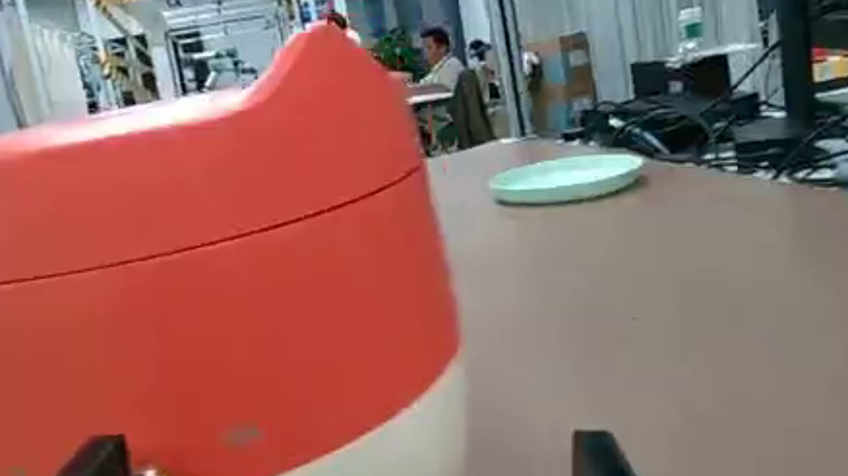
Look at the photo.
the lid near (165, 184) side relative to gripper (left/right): Left
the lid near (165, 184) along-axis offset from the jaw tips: 2.3 centimeters
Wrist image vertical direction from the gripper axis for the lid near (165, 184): Up
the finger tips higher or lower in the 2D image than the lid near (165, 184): Lower
